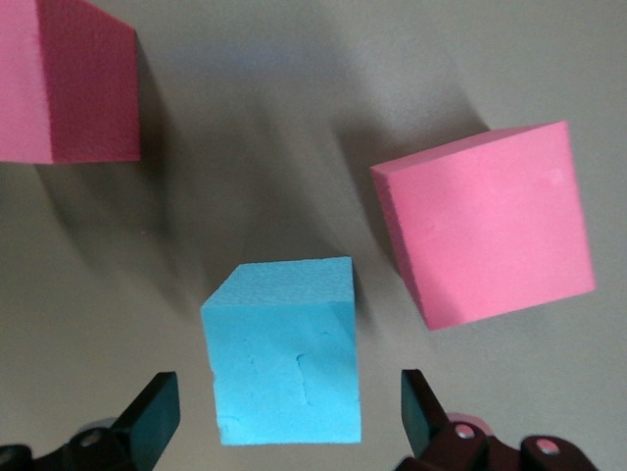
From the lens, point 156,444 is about 12.7 cm away.
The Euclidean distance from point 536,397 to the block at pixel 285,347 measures 14.9 cm.
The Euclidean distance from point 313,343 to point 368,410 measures 9.5 cm.
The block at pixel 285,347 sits 14.0 cm from the camera.
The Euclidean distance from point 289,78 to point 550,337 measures 18.2 cm.
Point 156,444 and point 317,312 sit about 7.1 cm from each other.
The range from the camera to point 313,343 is 13.9 cm.
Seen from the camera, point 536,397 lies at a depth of 20.1 cm.
